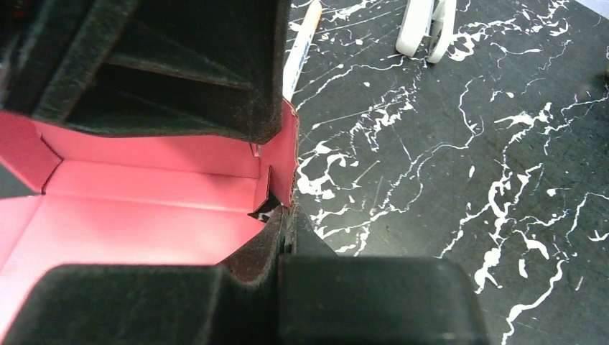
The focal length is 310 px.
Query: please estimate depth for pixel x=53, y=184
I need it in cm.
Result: 17.5cm
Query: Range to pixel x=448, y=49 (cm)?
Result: 28.0cm
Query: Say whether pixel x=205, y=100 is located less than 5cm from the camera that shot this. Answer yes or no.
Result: no
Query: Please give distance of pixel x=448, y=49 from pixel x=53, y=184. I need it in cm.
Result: 31.5cm
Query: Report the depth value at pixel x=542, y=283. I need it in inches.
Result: 7.4in
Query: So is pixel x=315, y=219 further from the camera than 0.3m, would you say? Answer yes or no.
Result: no
